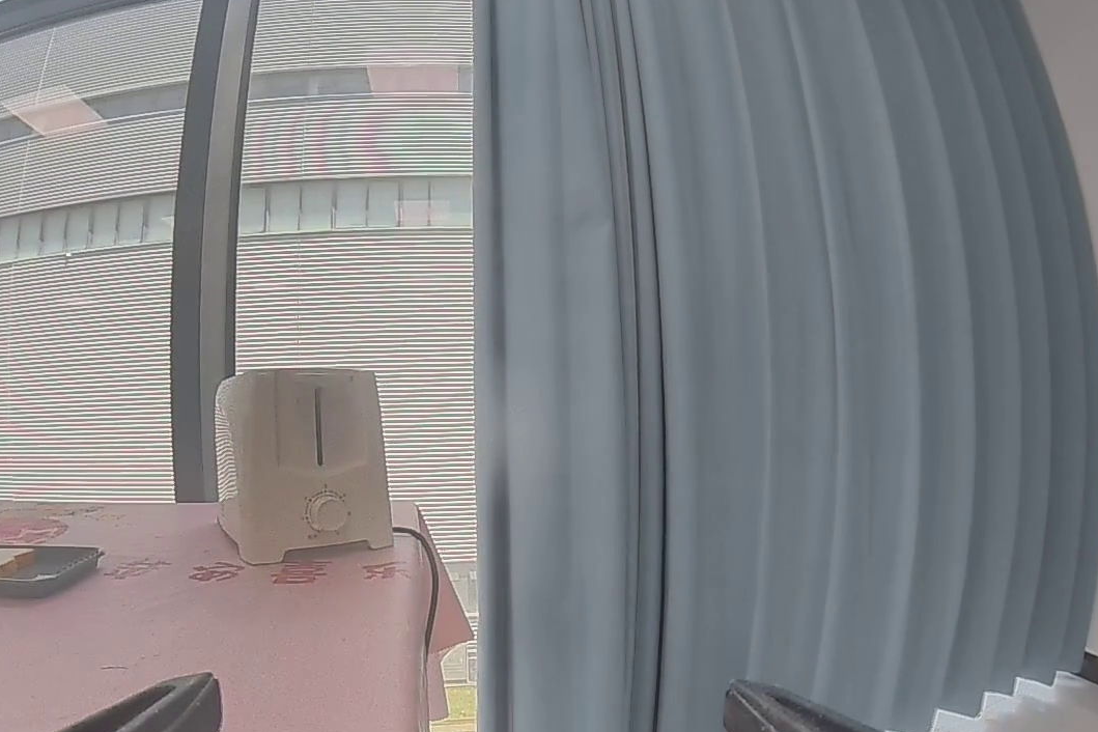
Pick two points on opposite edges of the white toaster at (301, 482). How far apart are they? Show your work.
Physical size ≈ 15.3 cm
Endpoints: (289, 368), (308, 548)
Apparent size = √((308 − 289)² + (548 − 368)²) = 181 px
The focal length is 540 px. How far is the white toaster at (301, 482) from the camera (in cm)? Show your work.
Depth = focal length × physical size / apparent size = 540 × 15.3 / 181 = 45.6 cm
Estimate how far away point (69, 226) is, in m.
1.036
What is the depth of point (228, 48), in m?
0.964
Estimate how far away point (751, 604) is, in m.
0.947
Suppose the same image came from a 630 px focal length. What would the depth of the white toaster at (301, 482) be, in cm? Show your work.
Depth = focal length × physical size / apparent size = 630 × 15.3 / 181 = 53.3 cm
